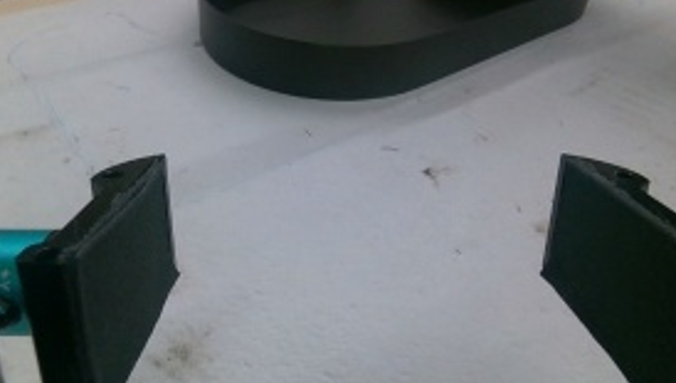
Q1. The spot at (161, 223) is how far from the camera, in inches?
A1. 3.6 inches

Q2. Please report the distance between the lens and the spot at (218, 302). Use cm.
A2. 17.6 centimetres

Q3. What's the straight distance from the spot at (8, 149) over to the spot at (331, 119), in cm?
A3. 14.3 centimetres

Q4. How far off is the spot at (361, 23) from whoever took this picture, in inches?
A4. 13.2 inches

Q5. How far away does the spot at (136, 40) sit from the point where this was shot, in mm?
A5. 298 millimetres

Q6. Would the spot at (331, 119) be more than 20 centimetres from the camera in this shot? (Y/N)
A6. Y

